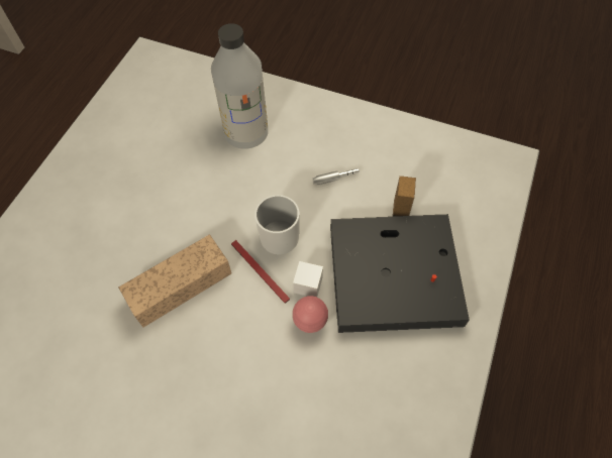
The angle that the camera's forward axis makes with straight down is 29°.
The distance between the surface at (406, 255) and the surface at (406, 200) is 0.07 metres.
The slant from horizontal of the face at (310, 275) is 0°.
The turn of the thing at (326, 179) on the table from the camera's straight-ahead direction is 75°.
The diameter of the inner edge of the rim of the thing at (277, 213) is 0.05 metres.
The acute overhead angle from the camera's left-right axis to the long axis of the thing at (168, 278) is 35°.
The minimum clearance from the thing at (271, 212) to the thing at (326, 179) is 0.07 metres.
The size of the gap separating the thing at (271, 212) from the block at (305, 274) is 0.03 metres.
